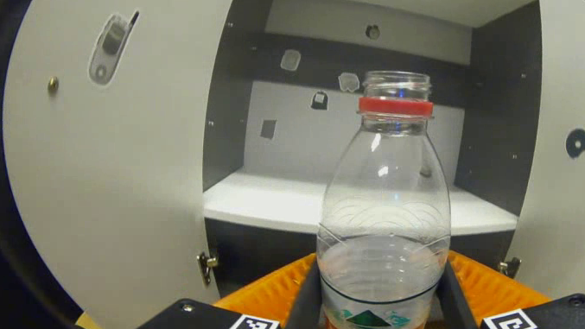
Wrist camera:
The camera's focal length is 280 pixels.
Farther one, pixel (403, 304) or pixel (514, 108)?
Pixel (514, 108).
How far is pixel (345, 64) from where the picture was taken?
0.558 m.
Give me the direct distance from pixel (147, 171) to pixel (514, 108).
0.538 m.
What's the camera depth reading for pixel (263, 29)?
0.551 m.
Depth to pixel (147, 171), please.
0.220 m.
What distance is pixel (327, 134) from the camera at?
0.605 m.
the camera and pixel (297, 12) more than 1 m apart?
No.
